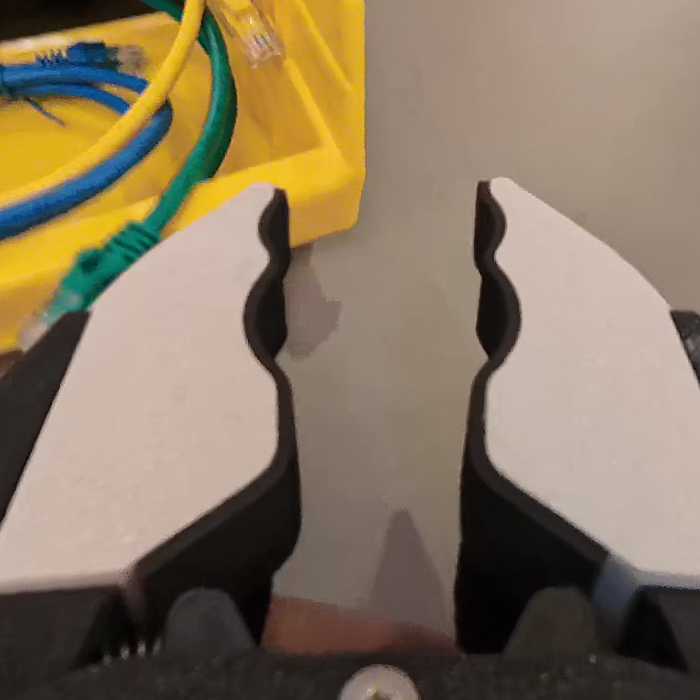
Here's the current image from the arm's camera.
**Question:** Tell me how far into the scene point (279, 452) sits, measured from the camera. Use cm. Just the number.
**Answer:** 7.6

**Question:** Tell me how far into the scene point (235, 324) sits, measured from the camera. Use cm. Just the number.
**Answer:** 9.2

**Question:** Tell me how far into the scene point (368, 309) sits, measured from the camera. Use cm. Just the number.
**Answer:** 23.0

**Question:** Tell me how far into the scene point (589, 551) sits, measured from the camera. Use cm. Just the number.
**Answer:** 6.6

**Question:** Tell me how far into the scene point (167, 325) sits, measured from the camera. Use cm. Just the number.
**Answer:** 9.2

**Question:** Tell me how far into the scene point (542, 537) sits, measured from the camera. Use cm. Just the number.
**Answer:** 7.0

